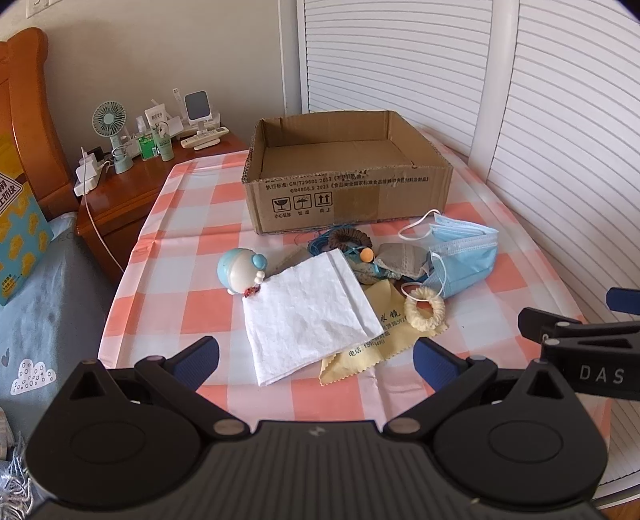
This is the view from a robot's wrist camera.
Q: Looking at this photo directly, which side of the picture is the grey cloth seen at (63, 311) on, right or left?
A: left
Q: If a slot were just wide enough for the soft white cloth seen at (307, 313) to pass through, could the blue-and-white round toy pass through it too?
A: yes
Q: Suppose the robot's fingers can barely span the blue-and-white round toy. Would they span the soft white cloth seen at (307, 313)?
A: no
